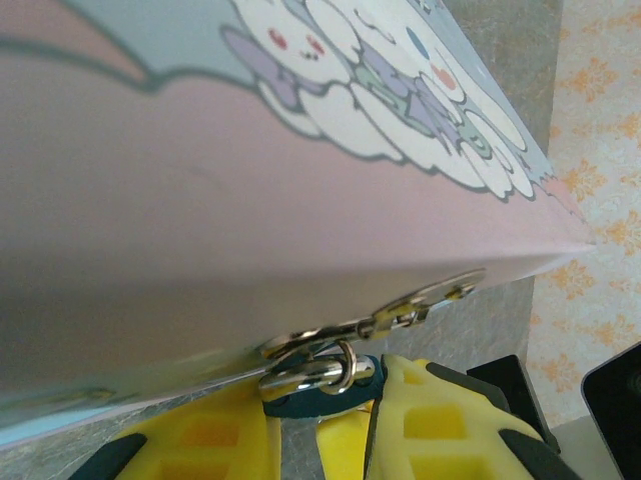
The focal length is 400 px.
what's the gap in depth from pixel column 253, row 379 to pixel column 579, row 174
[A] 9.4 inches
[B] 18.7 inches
B
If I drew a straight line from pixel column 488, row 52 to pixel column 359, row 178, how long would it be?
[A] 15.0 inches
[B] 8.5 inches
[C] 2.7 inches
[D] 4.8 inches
A
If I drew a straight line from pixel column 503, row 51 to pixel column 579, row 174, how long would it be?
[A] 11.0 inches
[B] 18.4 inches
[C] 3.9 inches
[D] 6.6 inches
A
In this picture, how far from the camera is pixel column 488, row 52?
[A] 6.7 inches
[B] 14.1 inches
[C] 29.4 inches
B
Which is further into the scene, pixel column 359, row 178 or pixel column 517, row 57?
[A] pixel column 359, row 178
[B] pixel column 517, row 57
B
